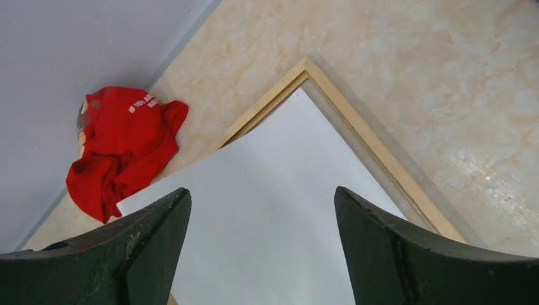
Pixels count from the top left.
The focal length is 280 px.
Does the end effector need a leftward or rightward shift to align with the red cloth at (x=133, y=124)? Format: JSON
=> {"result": "left"}
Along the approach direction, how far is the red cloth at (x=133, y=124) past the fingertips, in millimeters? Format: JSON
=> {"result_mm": 245}
